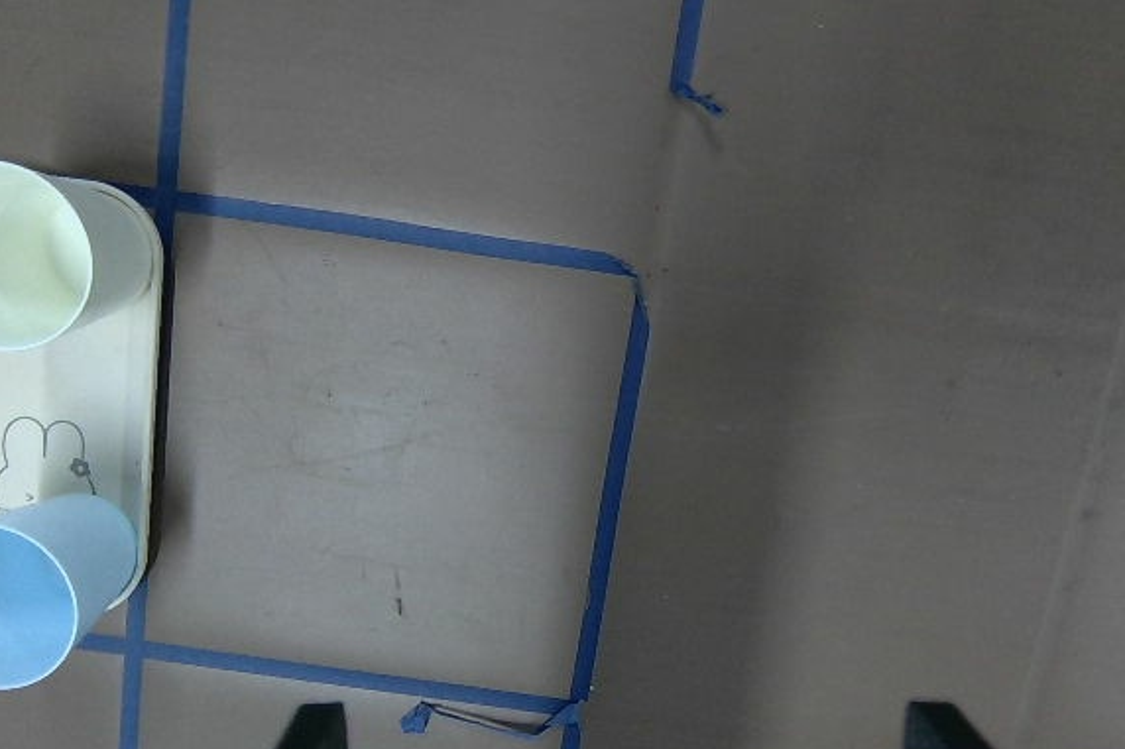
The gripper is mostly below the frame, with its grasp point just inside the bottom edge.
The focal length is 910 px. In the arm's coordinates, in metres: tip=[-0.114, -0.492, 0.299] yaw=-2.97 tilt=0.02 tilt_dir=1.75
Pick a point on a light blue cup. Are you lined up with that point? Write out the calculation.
Light blue cup: pixel (22, 580)
Where the gripper would land: (592, 427)
Gap right in the picture ≈ -0.288 m
Gap up in the picture ≈ -0.068 m
Picture right, in the arm's axes = (cos(yaw), sin(yaw)) = (cos(-2.97), sin(-2.97)) = (-0.985, -0.171)
Picture up, in the arm's axes = (-sin(yaw), cos(yaw)) = (0.171, -0.985)
Move = gap right × picture right + gap up × picture up = -0.288 × (-0.985, -0.171) + (-0.068) × (0.171, -0.985) = (0.272, 0.116) m
Goal = tip + move = (-0.114, -0.492) + (0.272, 0.116) = (0.158, -0.376) m
Distance to move = √(0.272² + 0.116²) = 0.296 m
Lined up (within 0.02 m)? 0.296 ≥ 0.02, so no
